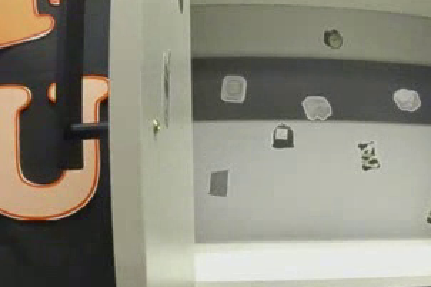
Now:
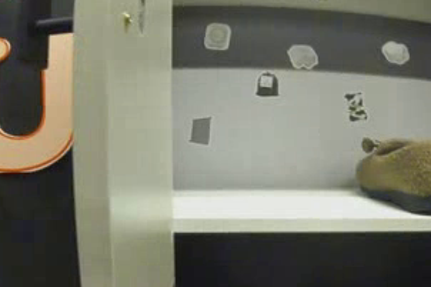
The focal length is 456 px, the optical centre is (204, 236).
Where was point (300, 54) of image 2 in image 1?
[314, 105]
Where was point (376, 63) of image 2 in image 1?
[387, 111]
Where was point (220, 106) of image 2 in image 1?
[238, 159]
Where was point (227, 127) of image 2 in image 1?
[245, 179]
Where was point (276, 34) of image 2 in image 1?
[290, 85]
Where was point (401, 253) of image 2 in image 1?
out of view
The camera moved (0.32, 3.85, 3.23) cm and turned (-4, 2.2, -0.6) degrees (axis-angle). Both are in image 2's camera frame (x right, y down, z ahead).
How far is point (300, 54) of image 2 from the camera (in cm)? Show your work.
In image 1: (314, 105)
Lens distortion: too large to triangulate
Depth by eye ≈ 70.1 cm
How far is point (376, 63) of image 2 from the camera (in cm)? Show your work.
In image 1: (387, 111)
Lens distortion: too large to triangulate
Depth by eye ≈ 70.8 cm
